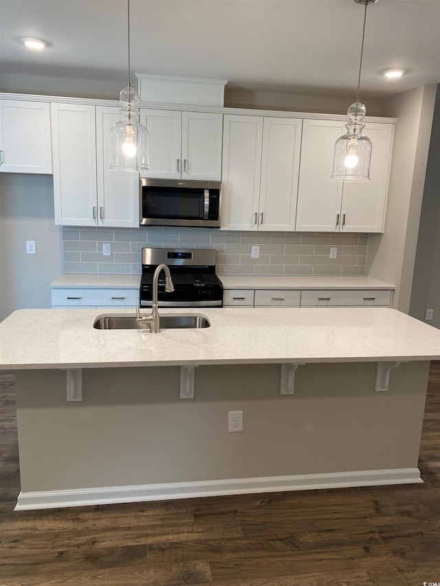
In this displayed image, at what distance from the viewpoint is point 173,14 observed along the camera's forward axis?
236 centimetres

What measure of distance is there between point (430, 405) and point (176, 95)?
10.8ft

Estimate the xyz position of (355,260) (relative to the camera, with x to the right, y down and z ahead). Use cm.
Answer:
(141, -34, 436)

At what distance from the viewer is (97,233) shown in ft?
12.9

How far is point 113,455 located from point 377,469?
4.83 ft

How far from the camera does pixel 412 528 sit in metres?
2.03

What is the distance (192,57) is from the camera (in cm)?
304

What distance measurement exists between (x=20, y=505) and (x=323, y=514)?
4.93 ft

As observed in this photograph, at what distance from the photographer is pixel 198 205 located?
12.1 feet

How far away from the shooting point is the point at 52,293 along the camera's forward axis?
11.4 ft

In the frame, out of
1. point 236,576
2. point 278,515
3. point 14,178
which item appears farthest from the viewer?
point 14,178

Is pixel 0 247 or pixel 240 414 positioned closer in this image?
pixel 240 414

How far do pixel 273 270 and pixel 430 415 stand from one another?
1.89 meters

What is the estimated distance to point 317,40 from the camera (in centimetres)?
266

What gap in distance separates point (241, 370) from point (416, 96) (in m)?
2.93

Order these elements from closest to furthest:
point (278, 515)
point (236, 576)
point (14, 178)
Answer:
point (236, 576), point (278, 515), point (14, 178)

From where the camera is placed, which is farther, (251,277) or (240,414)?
(251,277)

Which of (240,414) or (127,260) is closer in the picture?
(240,414)

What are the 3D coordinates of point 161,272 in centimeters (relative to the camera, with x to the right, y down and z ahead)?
(-53, -19, 386)

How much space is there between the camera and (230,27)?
2.51 metres

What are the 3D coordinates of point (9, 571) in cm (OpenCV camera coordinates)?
(-86, 114, 171)

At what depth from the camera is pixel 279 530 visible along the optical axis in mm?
1994

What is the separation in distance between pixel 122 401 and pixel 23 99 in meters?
2.68
